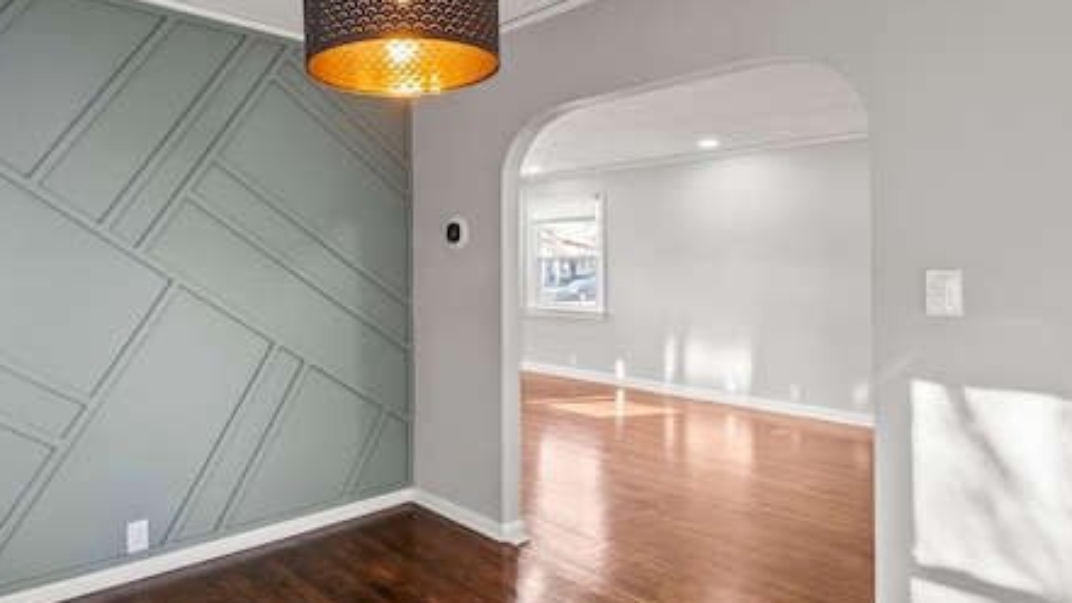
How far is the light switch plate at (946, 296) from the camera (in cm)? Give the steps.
Opposite edges: (943, 268), (943, 317)
Actual size ≈ 14.2 cm
Size in the image = 317 − 268 = 49 px
Focal length ≈ 700 px
Depth = focal length × actual size ÷ size in the image = 700 × 14.2 ÷ 49 = 202.9 cm
